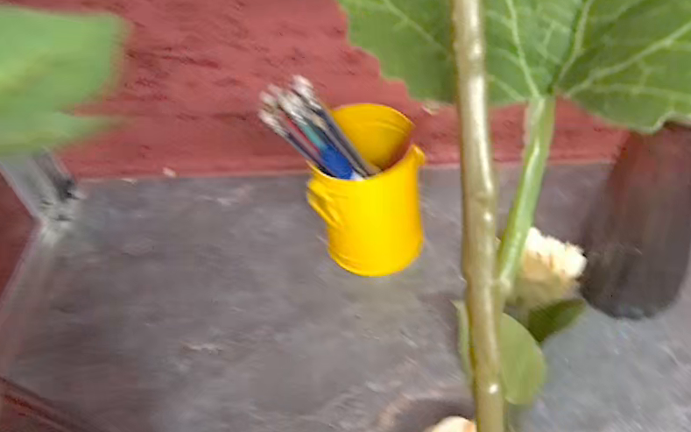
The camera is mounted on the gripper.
From the camera's point of view, is the spot at pixel (588, 306) or the spot at pixel (685, 390) farther away?
A. the spot at pixel (588, 306) B. the spot at pixel (685, 390)
Answer:
A
From the camera's point of view, is the spot at pixel (606, 39) or the spot at pixel (680, 380) farther away?
A. the spot at pixel (606, 39) B. the spot at pixel (680, 380)
Answer:
B
From the camera's point of view, is the spot at pixel (13, 336) or the spot at pixel (610, 338) farther away?
A. the spot at pixel (13, 336) B. the spot at pixel (610, 338)
Answer:
A
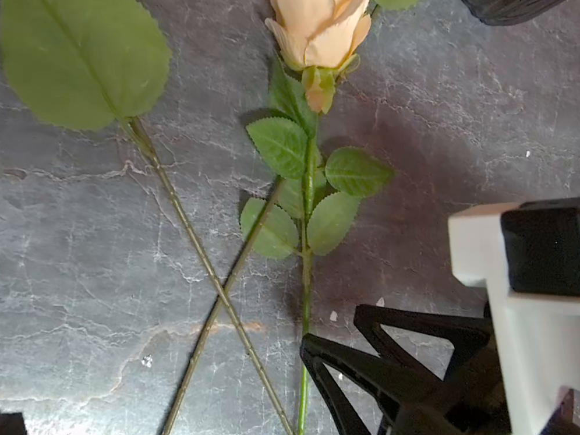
From the camera's point of view, is the spot at pixel (303, 52) or the spot at pixel (475, 261) farther away?
A. the spot at pixel (303, 52) B. the spot at pixel (475, 261)
Answer:
A
From the camera's point of view, is the spot at pixel (106, 9) or the spot at pixel (254, 422) farther away?
A. the spot at pixel (254, 422) B. the spot at pixel (106, 9)
Answer:
A
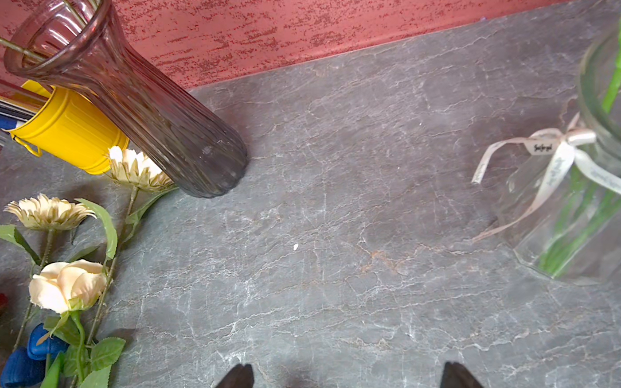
From the camera's point of view, is the spot at pixel (89, 183) or the spot at pixel (419, 15) farther away?
A. the spot at pixel (419, 15) B. the spot at pixel (89, 183)
Answer:
B
From the camera's point of view, is the spot at pixel (116, 335) or the spot at pixel (573, 206) farther away?
A. the spot at pixel (573, 206) B. the spot at pixel (116, 335)
Answer:
B
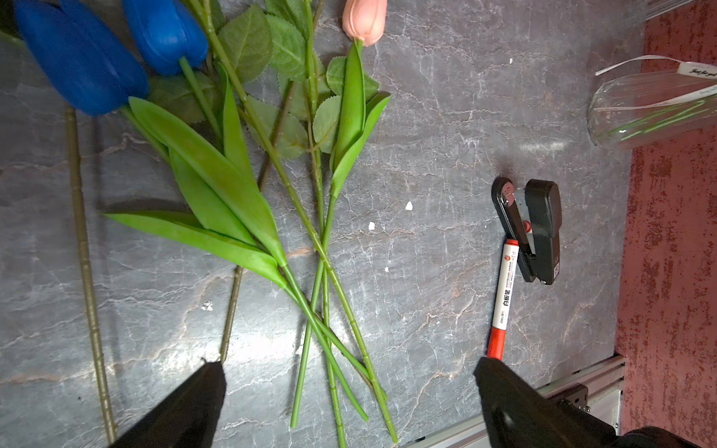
From the camera's point of view, is the spot at pixel (116, 379) or the spot at pixel (471, 135) farther away?
A. the spot at pixel (471, 135) B. the spot at pixel (116, 379)
Answer:
A
From the camera's point of view, is the spot at pixel (310, 77) or the spot at pixel (103, 260) farther away?
A. the spot at pixel (103, 260) B. the spot at pixel (310, 77)
Answer:
B
